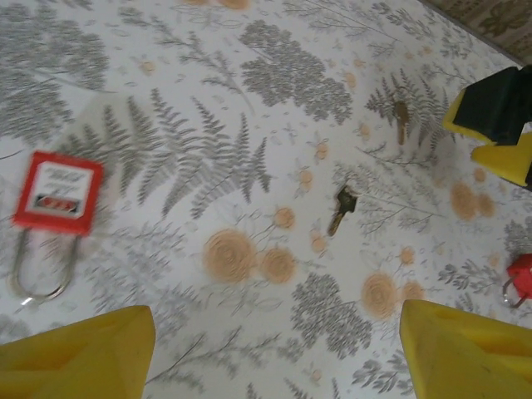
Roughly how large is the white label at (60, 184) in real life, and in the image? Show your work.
Real span: about 3.0 cm
Endpoints: (54, 214), (65, 165)
Apparent span = sqrt((65 - 54)^2 + (214 - 165)^2) = 50 px
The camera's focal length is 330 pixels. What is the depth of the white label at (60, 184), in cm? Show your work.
Distance from the camera = focal length * real span / apparent span = 330 * 3.0 / 50 = 19.8 cm
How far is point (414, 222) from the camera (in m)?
0.335
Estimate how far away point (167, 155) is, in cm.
24.2
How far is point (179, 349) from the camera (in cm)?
21.6
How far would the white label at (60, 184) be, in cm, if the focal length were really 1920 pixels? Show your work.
Distance from the camera = focal length * real span / apparent span = 1920 * 3.0 / 50 = 115.2 cm
